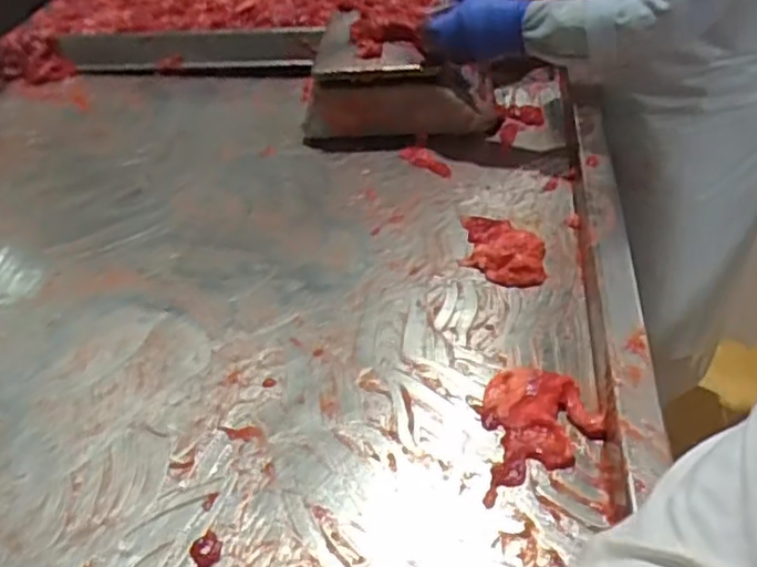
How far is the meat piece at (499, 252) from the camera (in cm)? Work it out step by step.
Endpoints: (462, 263), (544, 263)
True size ≈ 9.2 cm
Size in pixels = 544 − 462 = 82 px
Focal length ≈ 720 px
Depth = focal length × true size / size in pixels = 720 × 9.2 / 82 = 80.8 cm
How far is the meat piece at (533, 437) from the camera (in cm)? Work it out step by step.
Endpoints: (493, 377), (493, 505)
True size ≈ 11.4 cm
Size in pixels = 505 − 377 = 128 px
Depth = focal length × true size / size in pixels = 720 × 11.4 / 128 = 64.1 cm
